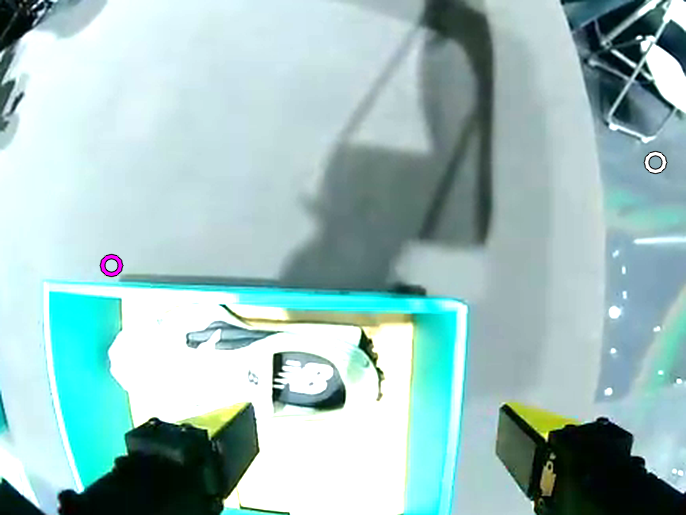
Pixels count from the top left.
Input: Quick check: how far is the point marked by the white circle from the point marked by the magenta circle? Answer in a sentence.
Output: The straight-line distance between the point marked by the white circle and the point marked by the magenta circle is 88.7 inches.
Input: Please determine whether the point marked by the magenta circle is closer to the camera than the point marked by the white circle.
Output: Yes.
